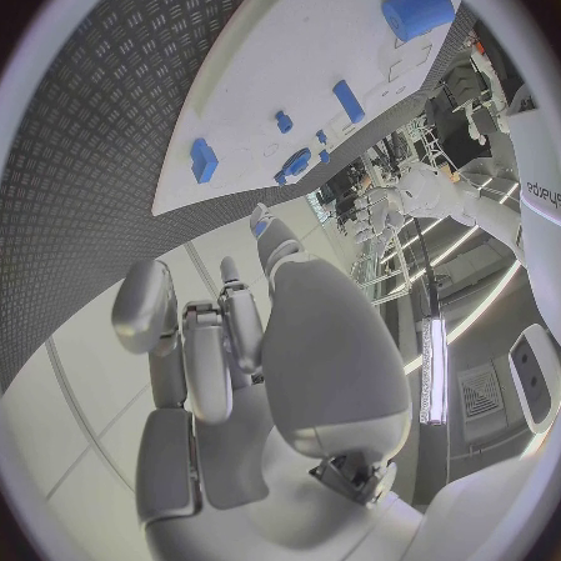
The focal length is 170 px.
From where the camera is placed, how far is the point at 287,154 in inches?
10.19

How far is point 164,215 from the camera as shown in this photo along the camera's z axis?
18.3 cm

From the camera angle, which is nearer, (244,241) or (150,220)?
(150,220)

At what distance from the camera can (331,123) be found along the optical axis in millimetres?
226

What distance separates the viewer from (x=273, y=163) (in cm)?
25.5

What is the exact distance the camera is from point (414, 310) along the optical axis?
2.50 meters

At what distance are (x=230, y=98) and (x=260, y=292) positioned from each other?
112.3 cm

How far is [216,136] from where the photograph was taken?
127mm

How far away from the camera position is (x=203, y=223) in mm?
296

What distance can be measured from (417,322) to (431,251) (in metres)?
1.38

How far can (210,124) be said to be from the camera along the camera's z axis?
0.11 meters

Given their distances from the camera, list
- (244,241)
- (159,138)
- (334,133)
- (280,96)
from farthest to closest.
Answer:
(244,241)
(334,133)
(280,96)
(159,138)

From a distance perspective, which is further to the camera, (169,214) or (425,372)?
(425,372)

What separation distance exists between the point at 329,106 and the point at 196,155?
17.7cm

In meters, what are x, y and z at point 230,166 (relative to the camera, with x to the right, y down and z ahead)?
(-0.062, -0.114, 0.189)

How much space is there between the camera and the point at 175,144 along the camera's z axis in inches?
4.10

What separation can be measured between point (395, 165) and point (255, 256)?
1.03m

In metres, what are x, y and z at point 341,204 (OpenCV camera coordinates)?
(0.728, -0.725, 1.863)

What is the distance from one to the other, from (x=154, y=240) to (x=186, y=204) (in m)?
0.07

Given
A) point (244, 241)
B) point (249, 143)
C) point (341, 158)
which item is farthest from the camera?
point (244, 241)

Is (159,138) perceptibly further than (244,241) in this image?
No

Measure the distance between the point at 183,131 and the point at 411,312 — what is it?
137.70 inches

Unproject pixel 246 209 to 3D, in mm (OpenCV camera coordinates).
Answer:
(-84, -142, 403)
